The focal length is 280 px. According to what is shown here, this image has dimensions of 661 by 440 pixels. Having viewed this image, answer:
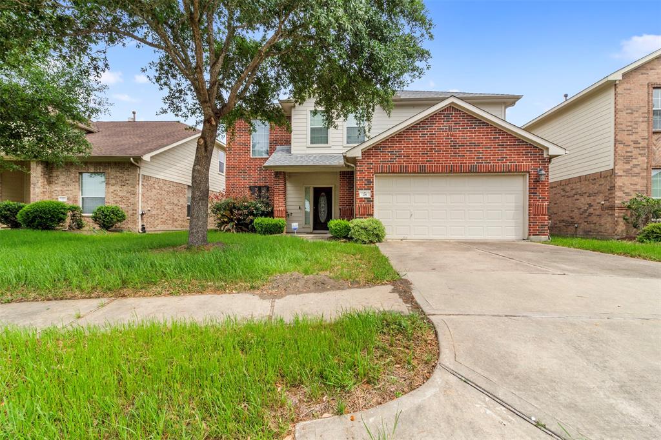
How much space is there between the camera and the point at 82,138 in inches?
365

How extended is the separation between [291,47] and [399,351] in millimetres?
6734

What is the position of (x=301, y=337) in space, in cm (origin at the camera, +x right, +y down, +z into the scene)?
(-23, 93, 220)

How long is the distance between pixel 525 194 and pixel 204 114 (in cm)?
987

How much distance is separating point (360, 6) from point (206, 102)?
143 inches

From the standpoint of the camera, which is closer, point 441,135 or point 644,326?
point 644,326

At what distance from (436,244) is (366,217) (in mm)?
2411

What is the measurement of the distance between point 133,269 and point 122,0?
4882mm

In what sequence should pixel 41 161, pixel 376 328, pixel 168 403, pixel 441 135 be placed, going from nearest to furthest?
pixel 168 403, pixel 376 328, pixel 441 135, pixel 41 161

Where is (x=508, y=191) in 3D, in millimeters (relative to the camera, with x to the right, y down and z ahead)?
(5992, -964, 9391)

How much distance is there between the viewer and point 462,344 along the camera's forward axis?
2184mm

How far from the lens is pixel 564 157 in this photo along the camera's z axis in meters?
13.0

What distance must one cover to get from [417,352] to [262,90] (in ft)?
25.9

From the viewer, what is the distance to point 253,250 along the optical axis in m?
5.77

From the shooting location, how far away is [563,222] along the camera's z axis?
508 inches

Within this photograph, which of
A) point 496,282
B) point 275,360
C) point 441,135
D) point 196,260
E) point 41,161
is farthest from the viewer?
point 41,161

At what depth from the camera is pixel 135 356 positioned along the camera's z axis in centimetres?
200

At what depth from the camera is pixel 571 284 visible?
391 cm

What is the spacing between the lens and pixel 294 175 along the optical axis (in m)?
12.6

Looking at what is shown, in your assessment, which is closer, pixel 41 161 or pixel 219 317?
pixel 219 317

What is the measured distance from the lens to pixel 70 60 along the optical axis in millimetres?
6484

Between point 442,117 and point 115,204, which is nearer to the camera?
point 442,117

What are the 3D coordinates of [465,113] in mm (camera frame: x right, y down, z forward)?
(4541, -3582, 9438)
